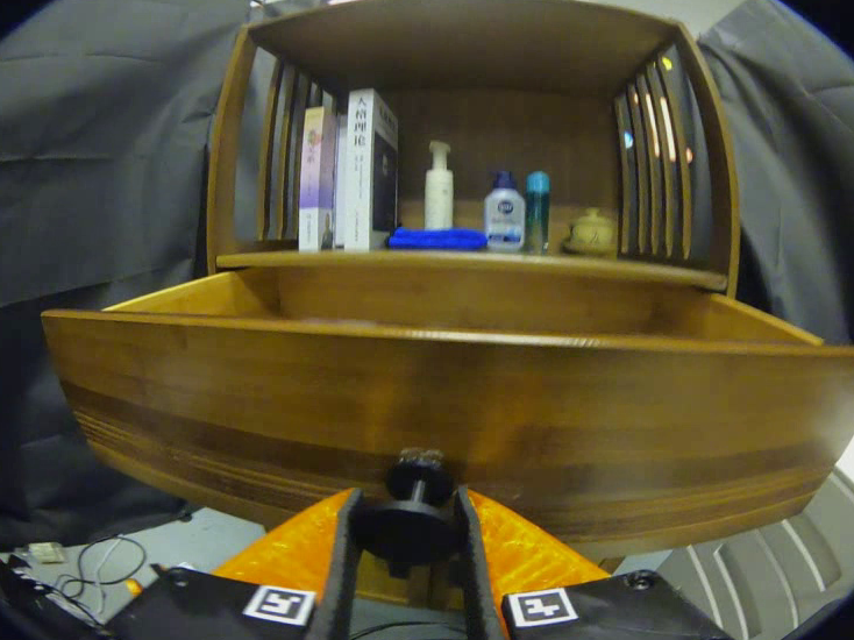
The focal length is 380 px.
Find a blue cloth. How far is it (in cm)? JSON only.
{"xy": [438, 241], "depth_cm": 49.9}
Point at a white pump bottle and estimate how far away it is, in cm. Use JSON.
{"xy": [438, 186], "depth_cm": 53.1}
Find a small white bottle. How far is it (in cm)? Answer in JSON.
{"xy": [503, 212], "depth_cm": 51.8}
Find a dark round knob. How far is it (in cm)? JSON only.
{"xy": [412, 523], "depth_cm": 11.2}
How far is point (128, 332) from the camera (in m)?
0.151
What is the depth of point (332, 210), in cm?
49.9
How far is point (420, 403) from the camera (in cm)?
13.8
